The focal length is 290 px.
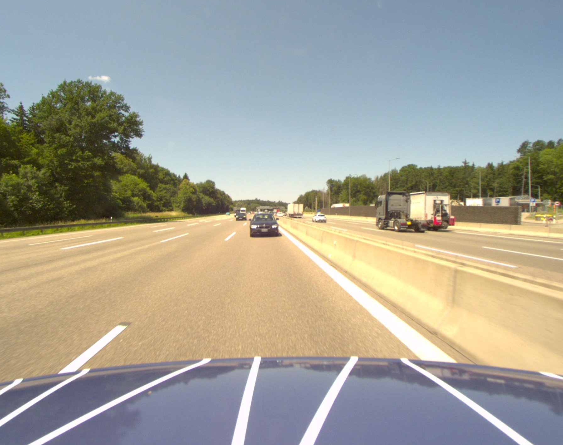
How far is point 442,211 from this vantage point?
2821cm

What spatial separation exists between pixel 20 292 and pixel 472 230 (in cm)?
3722

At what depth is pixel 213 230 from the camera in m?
25.3

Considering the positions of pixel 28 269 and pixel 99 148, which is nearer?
pixel 28 269

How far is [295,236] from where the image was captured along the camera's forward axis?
17235 millimetres

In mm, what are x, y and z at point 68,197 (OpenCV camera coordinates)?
(-34370, -4043, 42871)

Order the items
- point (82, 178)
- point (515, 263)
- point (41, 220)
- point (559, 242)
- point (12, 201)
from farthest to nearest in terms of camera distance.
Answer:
1. point (82, 178)
2. point (41, 220)
3. point (12, 201)
4. point (559, 242)
5. point (515, 263)

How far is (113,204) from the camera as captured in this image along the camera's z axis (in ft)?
197

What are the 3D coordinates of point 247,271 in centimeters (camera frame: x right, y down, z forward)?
(-102, 136, 796)

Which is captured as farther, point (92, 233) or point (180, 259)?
point (92, 233)

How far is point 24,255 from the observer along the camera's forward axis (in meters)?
11.5

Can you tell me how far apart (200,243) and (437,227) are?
19389mm

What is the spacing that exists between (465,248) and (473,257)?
3522 mm

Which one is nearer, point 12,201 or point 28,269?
point 28,269

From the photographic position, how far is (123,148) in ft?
165

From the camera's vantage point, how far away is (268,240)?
1597 centimetres

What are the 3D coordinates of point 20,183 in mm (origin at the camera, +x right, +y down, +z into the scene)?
(-34367, -5129, 34505)

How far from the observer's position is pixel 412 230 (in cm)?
2445

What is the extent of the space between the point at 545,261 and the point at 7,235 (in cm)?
3691

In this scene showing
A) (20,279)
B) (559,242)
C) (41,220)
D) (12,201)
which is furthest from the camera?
(41,220)

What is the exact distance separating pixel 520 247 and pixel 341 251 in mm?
15229

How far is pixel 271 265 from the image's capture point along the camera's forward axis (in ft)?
29.0

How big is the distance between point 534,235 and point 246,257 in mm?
27042
